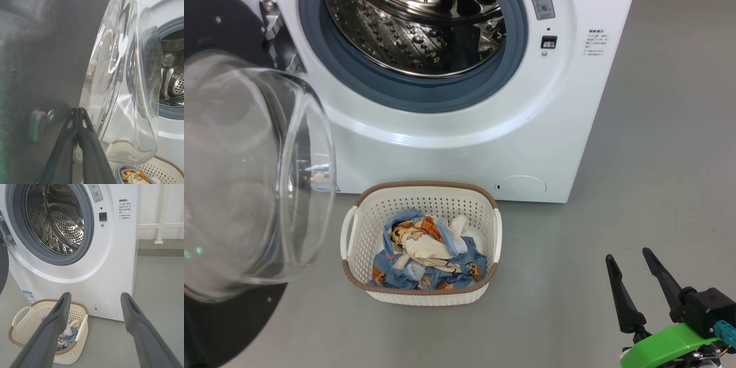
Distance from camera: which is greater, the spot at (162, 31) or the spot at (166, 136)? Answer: spot at (166, 136)
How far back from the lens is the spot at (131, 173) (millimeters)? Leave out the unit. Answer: 474
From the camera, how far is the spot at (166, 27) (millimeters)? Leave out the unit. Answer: 371
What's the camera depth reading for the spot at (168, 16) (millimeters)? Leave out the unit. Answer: 359
